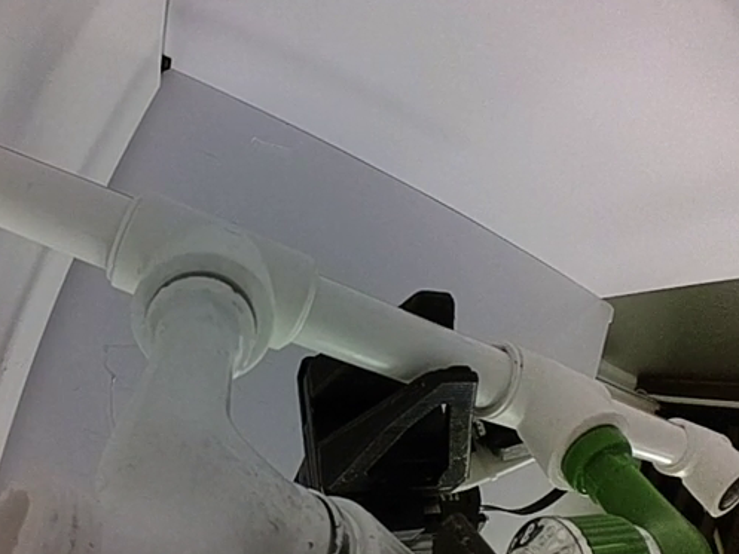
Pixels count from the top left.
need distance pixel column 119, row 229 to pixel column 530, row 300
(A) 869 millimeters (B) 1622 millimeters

(A) 869 millimeters

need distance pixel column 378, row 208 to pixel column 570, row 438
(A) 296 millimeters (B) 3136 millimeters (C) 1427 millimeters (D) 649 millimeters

(D) 649 millimeters

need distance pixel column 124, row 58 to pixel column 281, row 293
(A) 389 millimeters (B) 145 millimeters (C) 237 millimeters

(A) 389 millimeters

